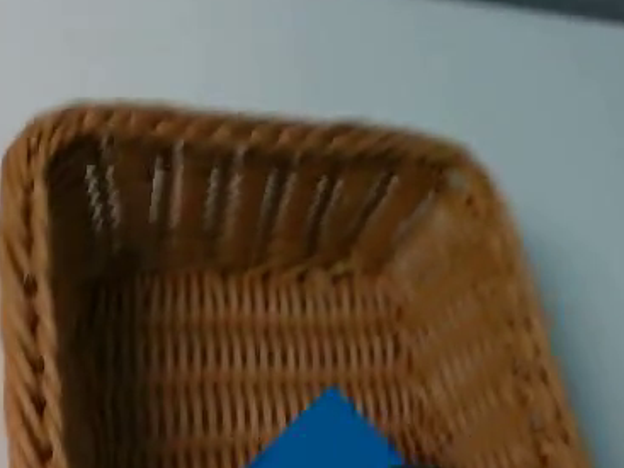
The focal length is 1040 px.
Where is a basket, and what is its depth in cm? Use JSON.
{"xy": [208, 269], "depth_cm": 43.1}
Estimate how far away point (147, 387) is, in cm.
39.5
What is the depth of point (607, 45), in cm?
65.1
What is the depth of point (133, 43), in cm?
48.5
